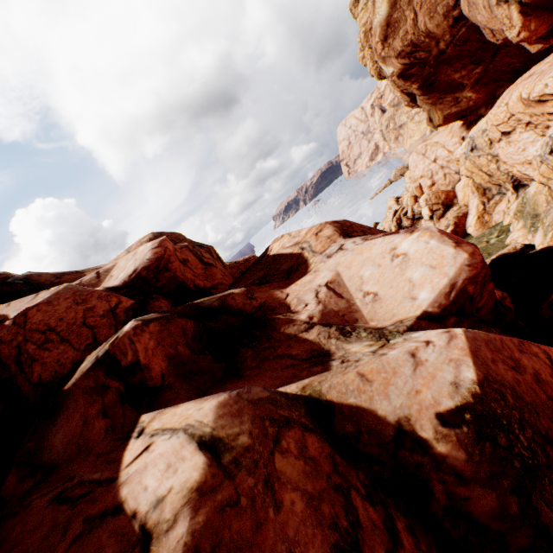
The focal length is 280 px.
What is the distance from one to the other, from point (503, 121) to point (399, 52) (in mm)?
10059

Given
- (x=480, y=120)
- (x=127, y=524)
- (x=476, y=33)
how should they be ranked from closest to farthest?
(x=127, y=524)
(x=476, y=33)
(x=480, y=120)

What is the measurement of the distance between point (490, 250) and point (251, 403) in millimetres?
29283

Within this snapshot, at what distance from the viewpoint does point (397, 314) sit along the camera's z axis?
10250 mm

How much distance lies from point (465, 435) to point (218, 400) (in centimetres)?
504

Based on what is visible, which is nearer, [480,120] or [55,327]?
[55,327]

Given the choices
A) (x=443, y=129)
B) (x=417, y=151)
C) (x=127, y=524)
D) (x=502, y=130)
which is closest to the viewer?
(x=127, y=524)

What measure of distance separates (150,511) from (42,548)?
1.96 meters

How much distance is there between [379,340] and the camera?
8711 mm

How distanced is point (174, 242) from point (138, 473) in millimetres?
20355

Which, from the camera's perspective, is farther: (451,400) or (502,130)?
(502,130)

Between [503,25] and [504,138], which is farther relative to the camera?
[504,138]

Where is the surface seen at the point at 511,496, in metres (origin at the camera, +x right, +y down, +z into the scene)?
(4.27, 4.00, 5.04)

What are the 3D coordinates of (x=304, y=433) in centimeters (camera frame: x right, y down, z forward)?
(59, 329, 580)

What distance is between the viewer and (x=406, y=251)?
11648 millimetres

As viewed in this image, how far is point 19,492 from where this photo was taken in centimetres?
686

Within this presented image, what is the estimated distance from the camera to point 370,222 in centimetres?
6650

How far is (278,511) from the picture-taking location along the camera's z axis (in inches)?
176

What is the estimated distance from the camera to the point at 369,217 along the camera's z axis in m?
70.4

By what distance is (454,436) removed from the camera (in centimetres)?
536

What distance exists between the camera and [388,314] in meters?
10.5

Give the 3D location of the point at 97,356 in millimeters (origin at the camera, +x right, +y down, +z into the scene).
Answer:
(-5547, 2473, 8555)

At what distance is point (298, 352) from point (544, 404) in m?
6.17
